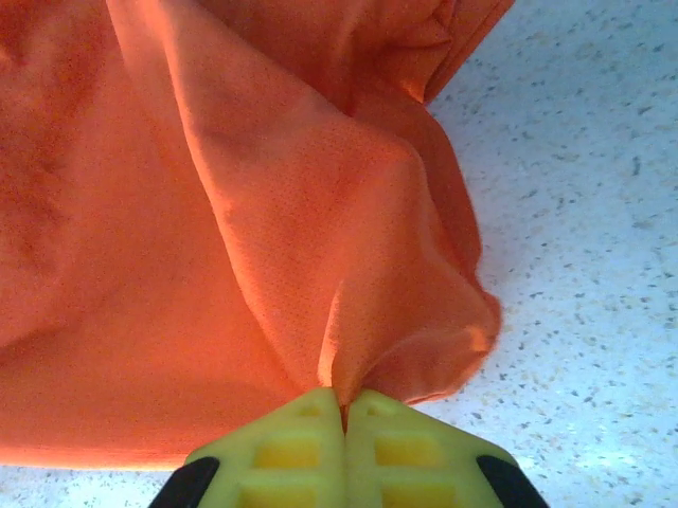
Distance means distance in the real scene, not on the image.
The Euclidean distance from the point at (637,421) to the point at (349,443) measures 17.2 centimetres.
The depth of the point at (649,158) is 17.5 centimetres.
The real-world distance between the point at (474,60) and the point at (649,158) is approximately 8.9 centimetres.
